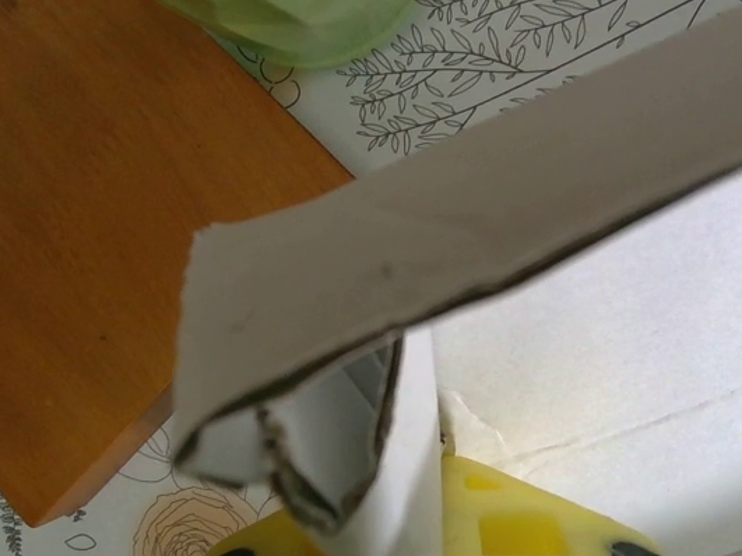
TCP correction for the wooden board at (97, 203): Left 8cm, up 3cm
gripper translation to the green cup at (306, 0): Left 2cm, up 8cm, forward 5cm
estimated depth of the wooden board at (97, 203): 13cm
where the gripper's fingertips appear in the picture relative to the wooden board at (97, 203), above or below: Below
